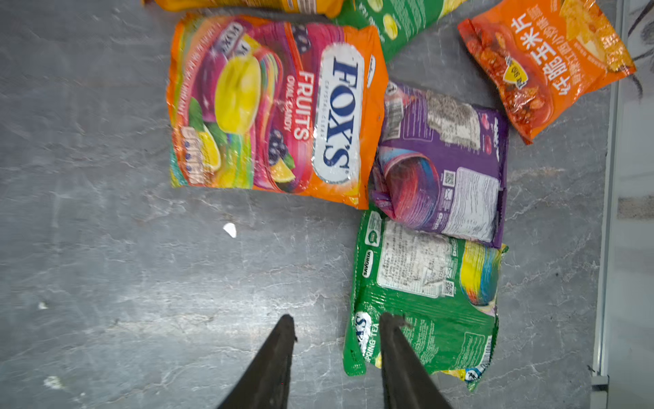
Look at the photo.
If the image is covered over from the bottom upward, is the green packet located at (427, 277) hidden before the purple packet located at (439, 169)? yes
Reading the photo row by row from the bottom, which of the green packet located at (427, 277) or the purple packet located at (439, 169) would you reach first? the green packet
